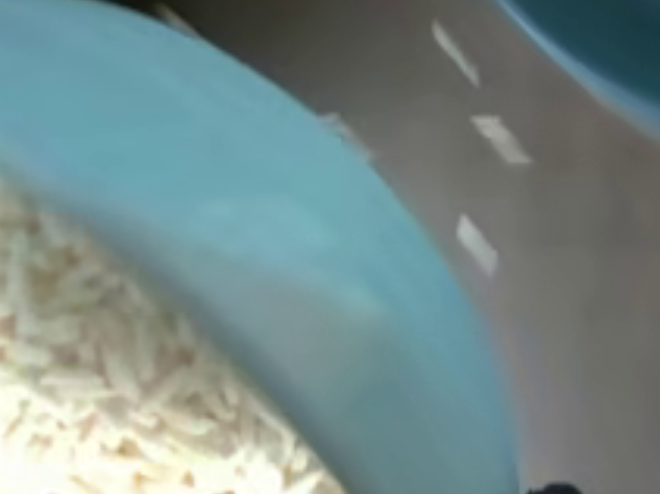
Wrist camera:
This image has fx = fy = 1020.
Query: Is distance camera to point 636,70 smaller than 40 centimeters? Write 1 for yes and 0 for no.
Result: 1
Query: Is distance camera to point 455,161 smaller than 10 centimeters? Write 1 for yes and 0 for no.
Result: 0
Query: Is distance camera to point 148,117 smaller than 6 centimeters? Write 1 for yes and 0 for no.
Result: 0
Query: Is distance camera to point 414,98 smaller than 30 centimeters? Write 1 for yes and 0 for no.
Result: 1
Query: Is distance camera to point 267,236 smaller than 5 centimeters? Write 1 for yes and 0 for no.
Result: 0
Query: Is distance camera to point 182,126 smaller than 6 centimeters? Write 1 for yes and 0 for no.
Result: 0
